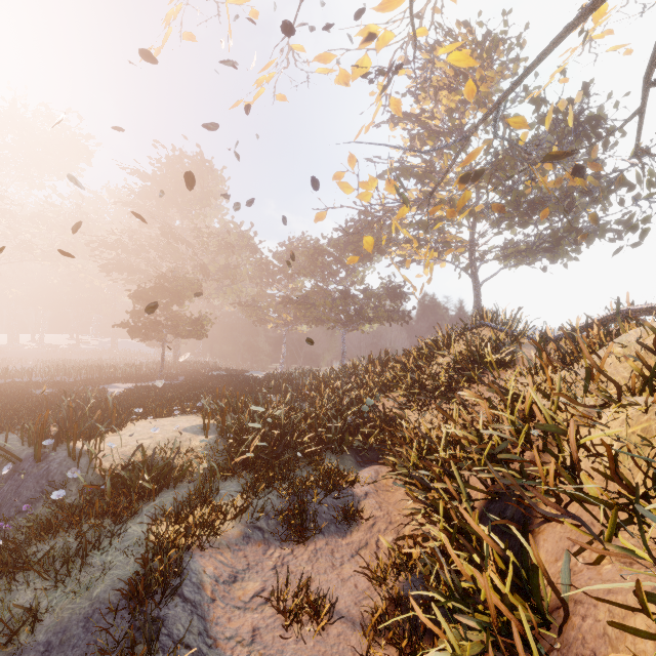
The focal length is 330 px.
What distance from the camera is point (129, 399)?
602 inches

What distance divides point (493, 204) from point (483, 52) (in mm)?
24615

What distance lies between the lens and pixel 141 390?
18.3m

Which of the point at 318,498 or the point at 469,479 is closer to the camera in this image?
the point at 469,479

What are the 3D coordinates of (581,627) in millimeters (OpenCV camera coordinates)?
(2328, 2751, 3010)

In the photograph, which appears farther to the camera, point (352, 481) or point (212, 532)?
point (352, 481)

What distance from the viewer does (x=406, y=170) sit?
86.6 feet

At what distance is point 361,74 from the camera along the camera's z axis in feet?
42.2

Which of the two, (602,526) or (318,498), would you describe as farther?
(318,498)

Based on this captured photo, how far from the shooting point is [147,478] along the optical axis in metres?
7.99

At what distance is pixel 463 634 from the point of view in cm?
370

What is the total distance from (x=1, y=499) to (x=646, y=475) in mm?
11830

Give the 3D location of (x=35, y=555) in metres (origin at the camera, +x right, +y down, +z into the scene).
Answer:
(-5.09, 3.95, 5.71)

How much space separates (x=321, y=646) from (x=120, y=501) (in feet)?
16.9

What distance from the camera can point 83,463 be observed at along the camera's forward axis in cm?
838

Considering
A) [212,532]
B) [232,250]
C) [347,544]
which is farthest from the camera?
[232,250]

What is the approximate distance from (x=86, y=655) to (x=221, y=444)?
264 inches

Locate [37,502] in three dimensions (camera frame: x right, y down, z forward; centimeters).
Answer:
(-636, 383, 718)

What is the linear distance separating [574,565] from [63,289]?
289ft

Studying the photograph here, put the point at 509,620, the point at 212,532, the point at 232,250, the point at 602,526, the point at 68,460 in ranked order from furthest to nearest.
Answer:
the point at 232,250 > the point at 68,460 > the point at 212,532 > the point at 602,526 > the point at 509,620

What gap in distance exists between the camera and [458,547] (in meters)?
5.18

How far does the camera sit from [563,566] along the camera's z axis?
3607mm

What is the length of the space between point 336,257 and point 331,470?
30706 millimetres
